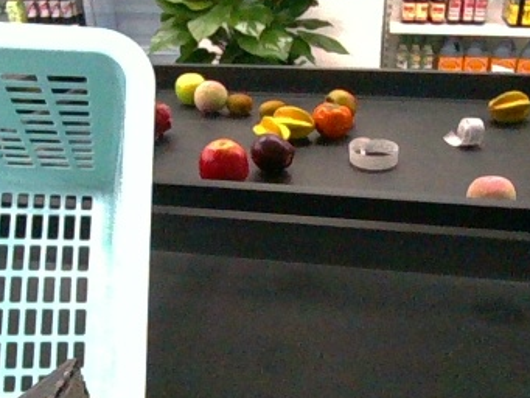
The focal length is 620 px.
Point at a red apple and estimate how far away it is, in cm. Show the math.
Pixel: (224, 160)
Endpoints: (199, 160), (249, 160)
Apparent size = 249 - 199 = 50 px
Actual size: about 9.0 cm
Distance from the camera = focal length * actual size / apparent size = 620 * 9.0 / 50 = 111.6 cm
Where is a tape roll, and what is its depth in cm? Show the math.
Pixel: (372, 153)
Endpoints: (348, 154), (398, 154)
Apparent size = 398 - 348 = 50 px
Actual size: about 9.6 cm
Distance from the camera = focal length * actual size / apparent size = 620 * 9.6 / 50 = 119.0 cm
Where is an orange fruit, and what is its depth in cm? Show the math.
Pixel: (333, 117)
Endpoints: (313, 117), (352, 127)
Apparent size = sqrt((352 - 313)^2 + (127 - 117)^2) = 40 px
Actual size: about 8.6 cm
Distance from the camera = focal length * actual size / apparent size = 620 * 8.6 / 40 = 133.3 cm
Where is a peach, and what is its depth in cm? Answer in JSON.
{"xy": [491, 188], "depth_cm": 100.7}
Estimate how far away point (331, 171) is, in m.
1.18
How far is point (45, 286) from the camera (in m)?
0.51
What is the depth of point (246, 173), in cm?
114.0
